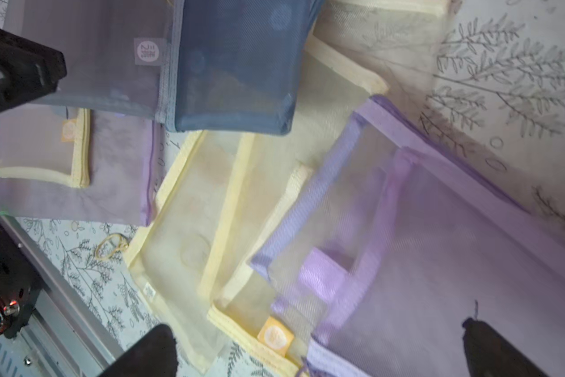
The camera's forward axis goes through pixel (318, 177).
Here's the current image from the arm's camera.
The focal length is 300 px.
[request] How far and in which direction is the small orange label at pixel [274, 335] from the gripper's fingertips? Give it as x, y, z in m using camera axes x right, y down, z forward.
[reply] [-0.029, 0.048, 0.100]
